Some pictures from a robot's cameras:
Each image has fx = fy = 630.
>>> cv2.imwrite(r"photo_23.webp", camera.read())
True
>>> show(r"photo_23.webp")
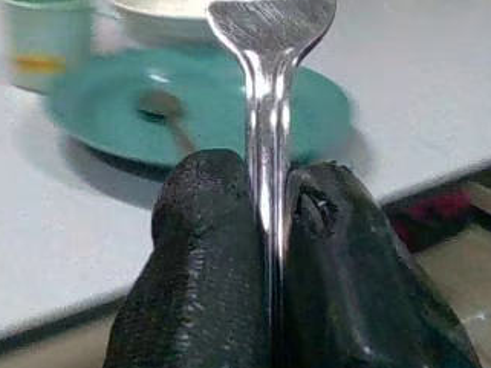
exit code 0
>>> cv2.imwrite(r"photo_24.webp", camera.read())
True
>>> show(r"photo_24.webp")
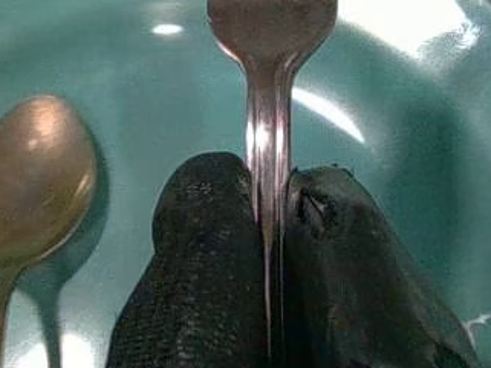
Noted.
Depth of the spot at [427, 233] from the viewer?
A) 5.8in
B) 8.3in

A)

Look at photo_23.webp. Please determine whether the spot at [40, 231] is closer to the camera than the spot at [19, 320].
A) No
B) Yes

A)

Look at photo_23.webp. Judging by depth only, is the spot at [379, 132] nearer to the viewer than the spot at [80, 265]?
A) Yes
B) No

B)

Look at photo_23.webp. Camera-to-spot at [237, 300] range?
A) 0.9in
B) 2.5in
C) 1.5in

B)

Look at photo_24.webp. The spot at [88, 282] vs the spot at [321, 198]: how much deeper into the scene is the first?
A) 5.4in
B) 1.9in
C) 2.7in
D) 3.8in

C)

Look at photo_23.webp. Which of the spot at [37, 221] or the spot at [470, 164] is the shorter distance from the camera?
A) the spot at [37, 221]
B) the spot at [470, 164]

A)

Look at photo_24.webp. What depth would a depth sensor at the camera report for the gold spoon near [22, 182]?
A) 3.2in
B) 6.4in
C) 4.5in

B)

